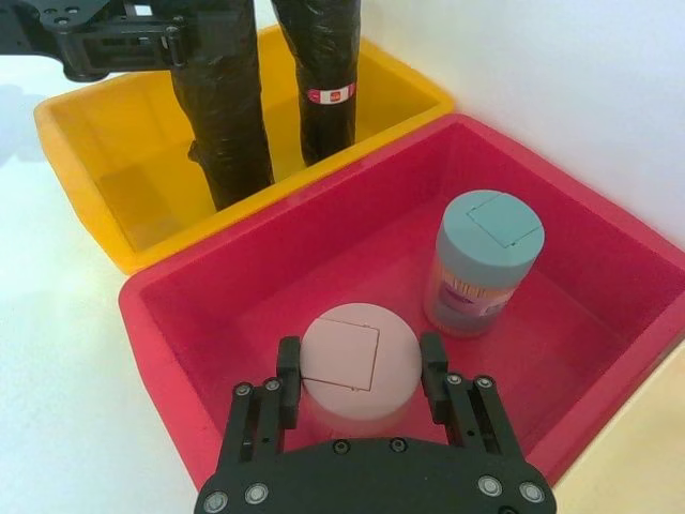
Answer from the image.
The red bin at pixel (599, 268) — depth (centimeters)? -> Approximately 24.2 cm.
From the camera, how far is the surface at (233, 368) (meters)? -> Approximately 0.245 m.
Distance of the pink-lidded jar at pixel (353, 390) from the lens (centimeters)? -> Approximately 15.4 cm.
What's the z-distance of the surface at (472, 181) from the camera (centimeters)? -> Approximately 28.8 cm.
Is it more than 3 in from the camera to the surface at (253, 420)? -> Yes.
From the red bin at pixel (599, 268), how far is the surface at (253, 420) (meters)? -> Approximately 0.213 m.
